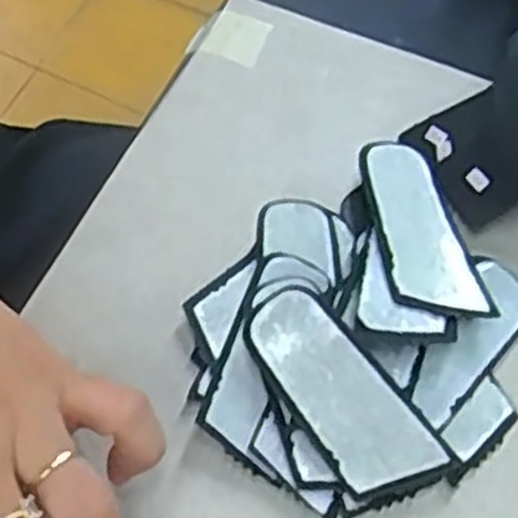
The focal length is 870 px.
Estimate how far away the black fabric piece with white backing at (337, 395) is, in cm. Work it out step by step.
Edge pixels: (271, 296), (410, 490)
Physical size ≈ 7.5 cm
Apparent size = √((410 − 271)² + (490 − 296)²) = 239 px
Depth = focal length × physical size / apparent size = 870 × 7.5 / 239 = 27.3 cm
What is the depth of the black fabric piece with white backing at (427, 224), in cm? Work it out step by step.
Edge pixels: (375, 143), (454, 316)
Physical size ≈ 6.6 cm
Apparent size = √((454 − 375)² + (316 − 143)²) = 190 px
Depth = focal length × physical size / apparent size = 870 × 6.6 / 190 = 30.2 cm
